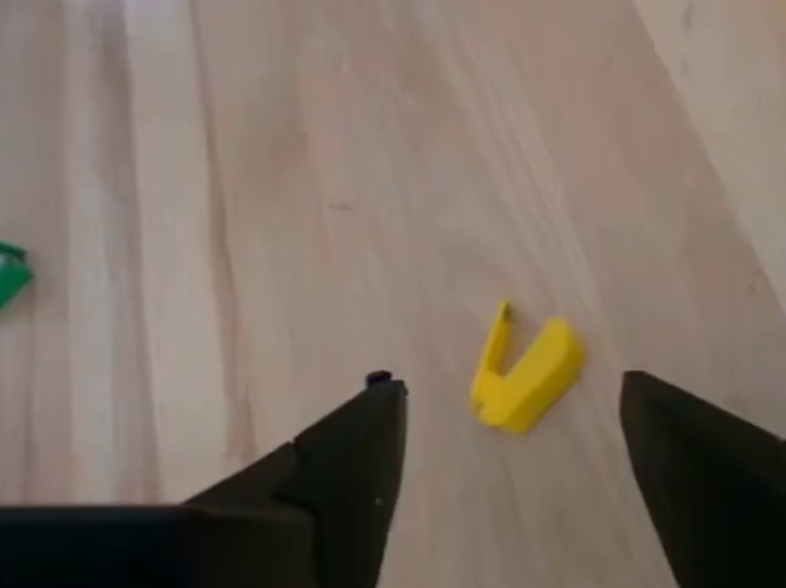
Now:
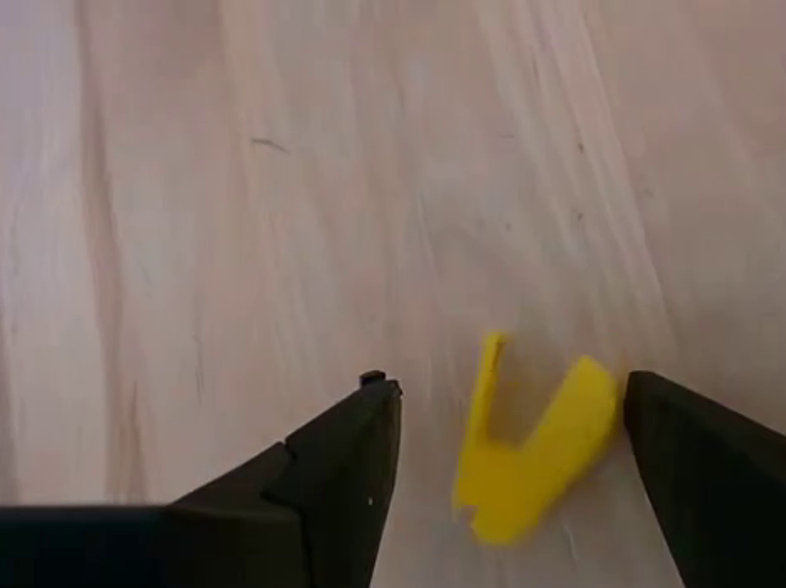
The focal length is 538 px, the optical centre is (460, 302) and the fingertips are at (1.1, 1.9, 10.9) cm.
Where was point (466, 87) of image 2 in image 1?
[466, 165]
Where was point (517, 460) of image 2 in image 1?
[510, 381]
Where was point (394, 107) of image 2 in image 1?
[422, 180]
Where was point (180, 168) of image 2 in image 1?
[279, 229]
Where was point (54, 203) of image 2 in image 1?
[188, 264]
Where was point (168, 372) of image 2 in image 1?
[271, 366]
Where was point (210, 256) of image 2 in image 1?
[301, 286]
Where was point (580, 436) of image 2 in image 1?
[547, 363]
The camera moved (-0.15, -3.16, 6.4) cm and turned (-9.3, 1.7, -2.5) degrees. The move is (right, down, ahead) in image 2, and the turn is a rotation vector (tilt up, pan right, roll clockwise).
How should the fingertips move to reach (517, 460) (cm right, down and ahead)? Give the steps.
Match in image 1: (510, 381)
Lens distortion: small
With the camera's turn undone = (510, 381) rotated by (9.3, -1.7, 2.5) degrees = (492, 295)
Parallax in y = 295 - 460 = -165 px
Pixels from centre = 295 - 302 = -7 px
Depth = (focal length × move down - pixels from centre × move ahead) / parallax = (538 × (-3.16) - (-7) × 6.4) / (-165) = (-1700.08 - (-44.8)) / (-165) = -1655.28 / (-165) = 10.0 cm
Right of the camera = (x - centre x) × depth / focal length = (517 - 460) × 10.0 / 538 = 1.1 cm
Down from the camera = (y - centre y) × depth / focal length = (460 - 302) × 10.0 / 538 = 2.9 cm
Offset = (right, down, depth) - fingertips = (1.1, 2.9, 10.0) - (1.1, 1.9, 10.9) = (0.0, 1.0, -0.9) cm
Would closing now pinch that exact spot? yes
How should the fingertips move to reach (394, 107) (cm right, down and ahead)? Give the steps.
Match in image 1: (422, 180)
Lens distortion: small, but there's too little parallax to triangulate reliably
Estimated depth ≈ 13.2 cm
Right of the camera = (x - centre x) × depth / focal length = (394 - 460) × 13.2 / 538 = -1.6 cm
Down from the camera = (y - centre y) × depth / focal length = (107 - 302) × 13.2 / 538 = -4.8 cm
Offset = (right, down, depth) - fingertips = (-1.6, -4.8, 13.2) - (1.1, 1.9, 10.9) = (-2.7, -6.7, 2.3) cm
Would closing now pinch that exact spot? no
